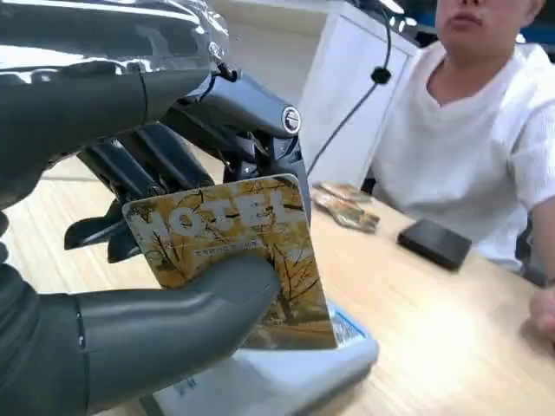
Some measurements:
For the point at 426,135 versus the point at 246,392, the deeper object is the point at 426,135.
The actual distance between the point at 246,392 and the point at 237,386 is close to five millimetres.
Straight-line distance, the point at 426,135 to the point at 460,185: one hundred three millimetres.
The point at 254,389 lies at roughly one hundred fifty-one millimetres from the camera.
